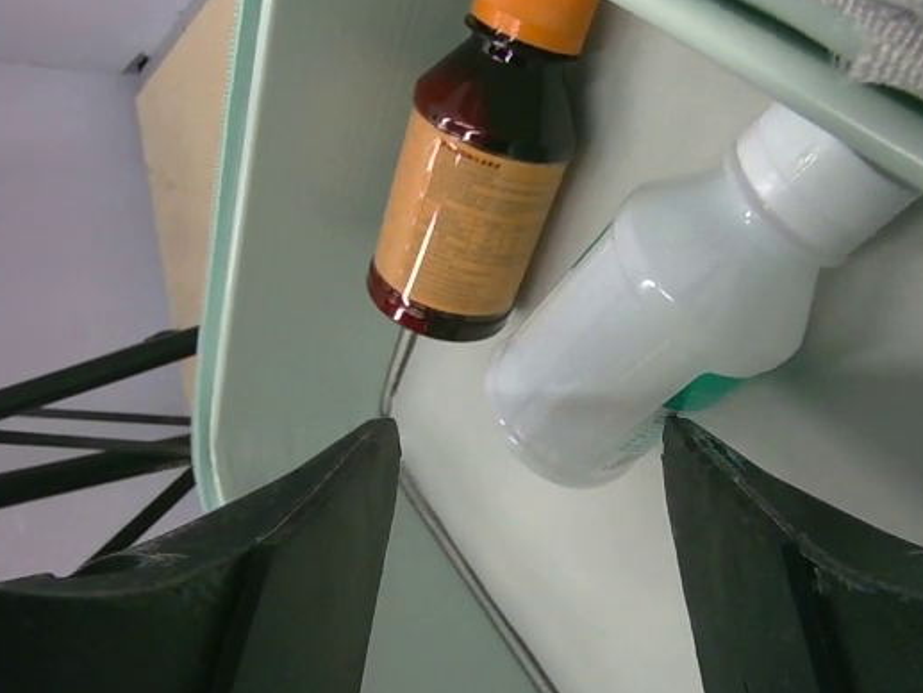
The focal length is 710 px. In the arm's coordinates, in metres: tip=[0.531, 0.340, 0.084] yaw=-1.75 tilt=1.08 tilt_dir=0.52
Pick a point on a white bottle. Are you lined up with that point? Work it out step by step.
White bottle: pixel (695, 284)
Where the gripper would land if it went straight down: (565, 426)
Gap right in the picture ≈ 0.035 m
Gap up in the picture ≈ 0.033 m
Picture right, in the arm's axes = (cos(yaw), sin(yaw)) = (cos(-1.75), sin(-1.75)) = (-0.178, -0.984)
Picture up, in the arm's axes = (-sin(yaw), cos(yaw)) = (0.984, -0.178)
Move = gap right * picture right + gap up * picture up = 0.035 * (-0.178, -0.984) + 0.033 * (0.984, -0.178) = (0.026, -0.040) m
Target = tip + move = (0.531, 0.340) + (0.026, -0.040) = (0.557, 0.300) m
Distance to move = sqrt(0.026^2 + (-0.040)^2) = 0.048 m
Lined up (within 0.02 m)? 0.048 >= 0.02, so no
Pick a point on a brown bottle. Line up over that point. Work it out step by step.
Brown bottle: pixel (490, 141)
Where the gripper would land if it went straight down: (565, 426)
Gap right in the picture ≈ -0.024 m
Gap up in the picture ≈ 0.064 m
Picture right, in the arm's axes = (cos(yaw), sin(yaw)) = (cos(-1.75), sin(-1.75)) = (-0.178, -0.984)
Picture up, in the arm's axes = (-sin(yaw), cos(yaw)) = (0.984, -0.178)
Move = gap right * picture right + gap up * picture up = -0.024 * (-0.178, -0.984) + 0.064 * (0.984, -0.178) = (0.067, 0.012) m
Target = tip + move = (0.531, 0.340) + (0.067, 0.012) = (0.598, 0.352) m
Distance to move = sqrt(0.067^2 + 0.012^2) = 0.068 m
Lined up already (within 0.02 m)? 0.068 >= 0.02, so no
